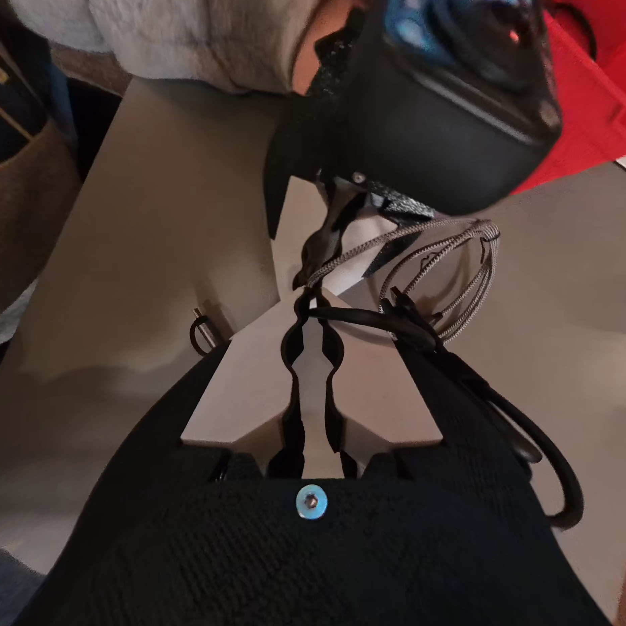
Operator: i need the depth for the braided coils @ <473, 270>
Roughly is fine.
Robot: 249 millimeters
Operator: Measure how much further back the grey fleece sleeve @ <183, 36> is relative to the point at <2, 605>. Roughly is fine.
Robot: 79 millimeters
Operator: quick check: the point at <59, 148> or the point at <246, 399> closer to cam?
Robot: the point at <246, 399>
Operator: How far apart, point to point, are the point at <493, 454> and the braided coils @ <473, 270>? Roughly is fine.
Robot: 228 millimeters
Operator: Report the depth value at the point at <244, 39>. Roughly is fine.
Robot: 169 millimeters
Operator: What's the length of the vector from the point at <59, 148> to the grey fleece sleeve @ <183, 36>? Roughly is fine.
Robot: 166 millimeters
Operator: Along the viewing direction, how far away is the point at <493, 454>? Roughly is fine.
Robot: 61 millimeters
Operator: Is the separation between the point at <27, 570> and the camera under 200 millimeters?
Robot: yes
